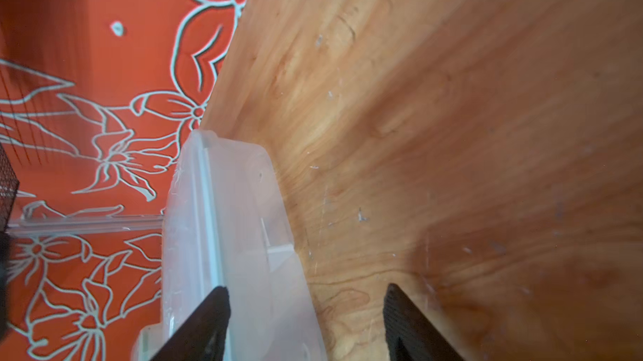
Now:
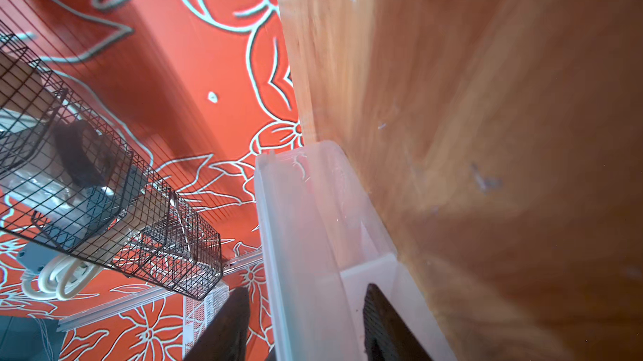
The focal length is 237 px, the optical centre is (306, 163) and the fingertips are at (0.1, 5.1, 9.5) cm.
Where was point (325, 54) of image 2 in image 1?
[285, 94]
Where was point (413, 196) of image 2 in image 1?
[318, 213]
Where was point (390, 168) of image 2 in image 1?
[308, 192]
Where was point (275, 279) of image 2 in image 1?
[212, 241]
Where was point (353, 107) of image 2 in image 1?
[295, 143]
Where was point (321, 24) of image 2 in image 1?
[293, 76]
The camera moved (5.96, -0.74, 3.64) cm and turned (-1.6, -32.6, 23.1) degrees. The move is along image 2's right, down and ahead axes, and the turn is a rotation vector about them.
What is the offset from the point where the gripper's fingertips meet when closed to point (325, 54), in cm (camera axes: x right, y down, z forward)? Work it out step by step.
In image 1: (285, 94)
Lens distortion: small
Corrected for the turn = (285, 94) rotated by (1.6, 32.6, -23.1) degrees = (394, 67)
Shift in x = 394 - 325 = 69 px
Pixels from centre = 394 - 306 = 88 px
Depth = (focal length * move right - pixels from centre * move ahead) / shift = (237 * 5.96 - 88 * 3.64) / 69 = (1412.52 - 320.32) / 69 = 1092.2 / 69 = 15.8 cm
Right of the camera ~ 1.2 cm
Down from the camera ~ -6.7 cm
From the fingertips = (right, down, depth) - fingertips = (1.2, -6.7, 15.8) - (0.1, 5.1, 9.5) = (1.1, -11.8, 6.3) cm
Between the fingers? no
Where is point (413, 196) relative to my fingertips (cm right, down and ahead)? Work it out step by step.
In image 1: (318, 213)
Lens distortion: small
Corrected for the turn = (318, 213) rotated by (1.6, 32.6, -23.1) degrees = (495, 175)
Shift in x = 495 - 413 = 82 px
Pixels from centre = 495 - 306 = 189 px
Depth = (focal length * move right - pixels from centre * move ahead) / shift = (237 * 5.96 - 189 * 3.64) / 82 = (1412.52 - 687.96) / 82 = 724.56 / 82 = 8.8 cm
Right of the camera = (x - centre x) * depth / focal length = (413 - 306) * 8.8 / 237 = 4.0 cm
Down from the camera = (y - centre y) * depth / focal length = (196 - 163) * 8.8 / 237 = 1.2 cm
From the fingertips = (right, down, depth) - fingertips = (4.0, 1.2, 8.8) - (0.1, 5.1, 9.5) = (3.9, -3.9, -0.7) cm
Between the fingers? no
